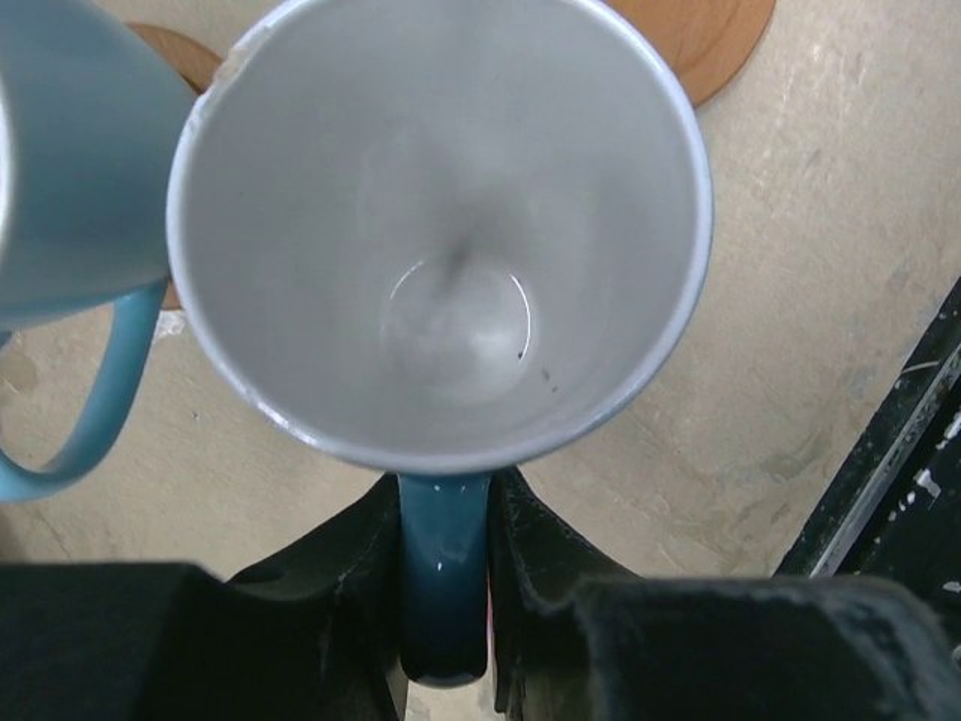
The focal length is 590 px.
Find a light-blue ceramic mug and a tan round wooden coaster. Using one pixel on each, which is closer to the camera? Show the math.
Light-blue ceramic mug: at (439, 203), depth ≈ 14.8 cm
Tan round wooden coaster: at (706, 38), depth ≈ 17.4 cm
Comparison: 14.8 < 17.4
Answer: light-blue ceramic mug
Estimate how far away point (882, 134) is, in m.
0.183
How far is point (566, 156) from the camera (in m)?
0.122
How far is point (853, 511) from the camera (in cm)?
21.5
